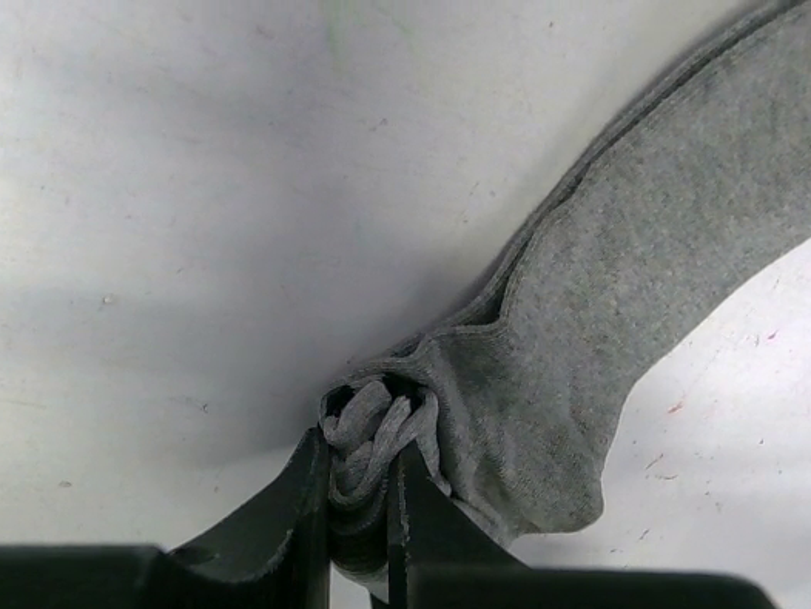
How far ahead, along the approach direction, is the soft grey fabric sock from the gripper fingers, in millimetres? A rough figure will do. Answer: About 56 mm.
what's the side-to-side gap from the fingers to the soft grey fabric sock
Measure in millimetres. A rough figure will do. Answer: Roughly 94 mm right for the soft grey fabric sock.
